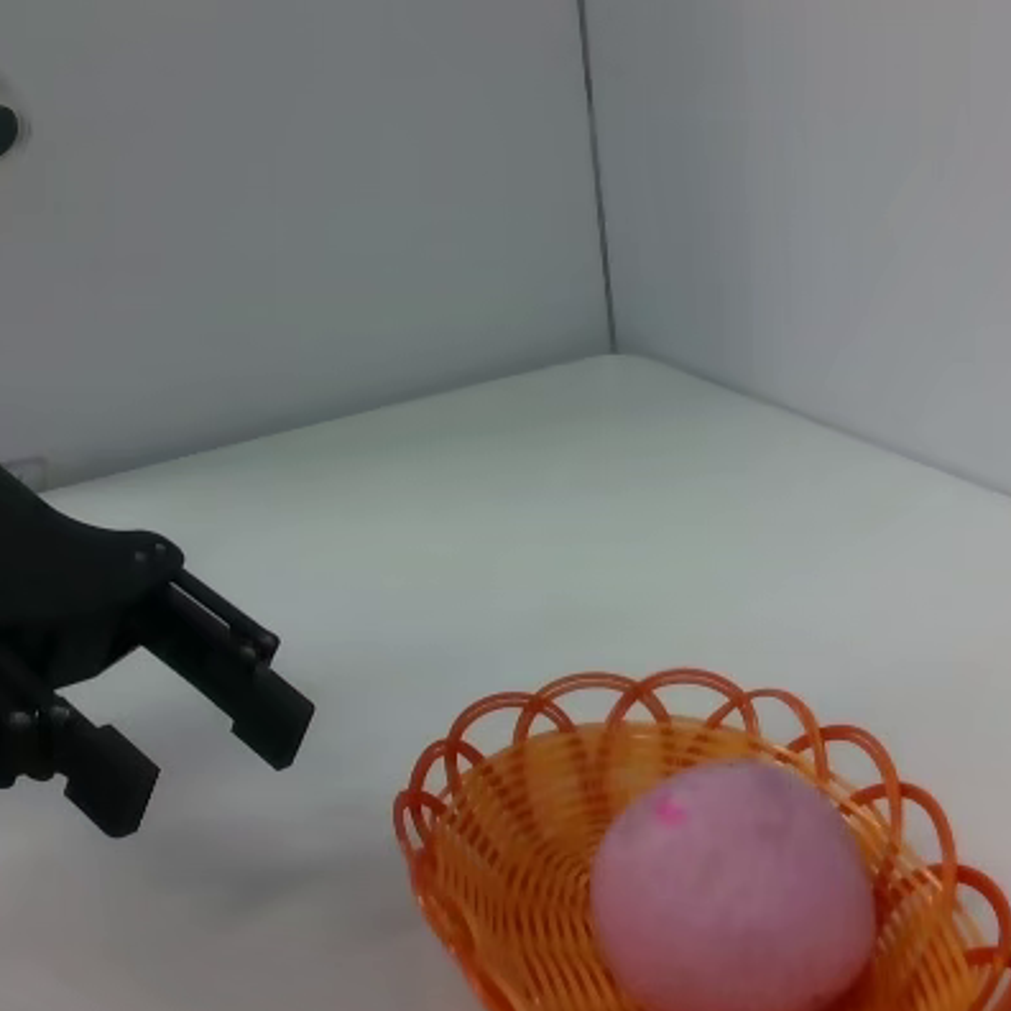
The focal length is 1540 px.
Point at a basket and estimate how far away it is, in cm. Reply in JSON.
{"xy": [501, 828], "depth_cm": 43.5}
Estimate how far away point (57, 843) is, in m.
0.500
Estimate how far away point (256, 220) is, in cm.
85.4
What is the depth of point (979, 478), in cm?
67.0
